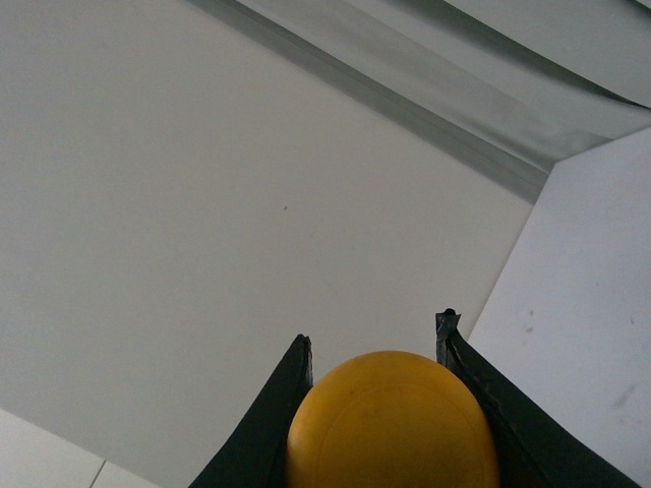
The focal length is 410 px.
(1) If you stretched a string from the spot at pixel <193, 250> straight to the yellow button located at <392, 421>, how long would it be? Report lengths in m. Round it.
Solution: 0.73
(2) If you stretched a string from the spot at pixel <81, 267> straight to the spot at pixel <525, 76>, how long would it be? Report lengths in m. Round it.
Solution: 0.79
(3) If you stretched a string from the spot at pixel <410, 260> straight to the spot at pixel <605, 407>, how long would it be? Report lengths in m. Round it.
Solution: 0.40
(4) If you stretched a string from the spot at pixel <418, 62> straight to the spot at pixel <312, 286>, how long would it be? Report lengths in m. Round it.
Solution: 0.43
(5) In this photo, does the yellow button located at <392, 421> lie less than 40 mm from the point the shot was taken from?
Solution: nope
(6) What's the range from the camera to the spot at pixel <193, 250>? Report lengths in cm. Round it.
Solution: 75
